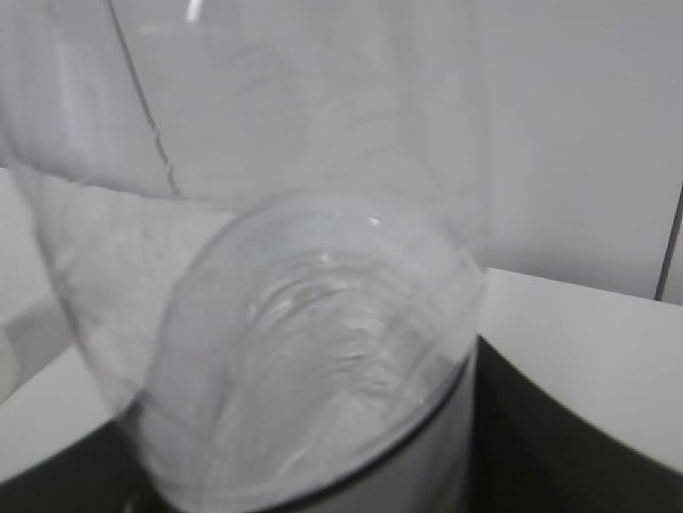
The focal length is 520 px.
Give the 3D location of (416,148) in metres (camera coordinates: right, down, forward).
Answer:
(0.049, -0.060, 0.353)

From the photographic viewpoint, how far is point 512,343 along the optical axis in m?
0.306

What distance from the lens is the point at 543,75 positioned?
291mm

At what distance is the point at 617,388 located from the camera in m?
0.271

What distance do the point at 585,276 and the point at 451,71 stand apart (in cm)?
16.2

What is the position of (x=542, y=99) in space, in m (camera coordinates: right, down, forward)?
(0.113, -0.078, 0.299)

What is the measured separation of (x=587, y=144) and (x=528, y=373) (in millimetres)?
133

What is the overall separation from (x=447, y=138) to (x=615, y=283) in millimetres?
145

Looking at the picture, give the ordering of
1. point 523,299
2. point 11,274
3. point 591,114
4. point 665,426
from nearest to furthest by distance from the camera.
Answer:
point 665,426, point 591,114, point 523,299, point 11,274

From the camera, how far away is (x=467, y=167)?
1.130ft

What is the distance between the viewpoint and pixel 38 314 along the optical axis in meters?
0.403

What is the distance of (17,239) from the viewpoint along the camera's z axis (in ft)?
1.670

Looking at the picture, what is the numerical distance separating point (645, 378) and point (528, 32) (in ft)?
0.629

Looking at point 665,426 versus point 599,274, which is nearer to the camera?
point 665,426

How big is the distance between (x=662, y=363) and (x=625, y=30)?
0.172m

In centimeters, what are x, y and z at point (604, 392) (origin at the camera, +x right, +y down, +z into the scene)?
(13.3, 8.0, 27.1)

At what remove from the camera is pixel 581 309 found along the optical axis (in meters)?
0.320

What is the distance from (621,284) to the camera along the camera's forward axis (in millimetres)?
343

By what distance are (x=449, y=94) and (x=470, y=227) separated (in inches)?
3.66

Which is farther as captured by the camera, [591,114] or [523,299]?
[523,299]

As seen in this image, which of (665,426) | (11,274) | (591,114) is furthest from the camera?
(11,274)

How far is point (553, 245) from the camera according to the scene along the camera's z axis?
350 millimetres

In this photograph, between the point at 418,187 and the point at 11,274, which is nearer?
the point at 418,187
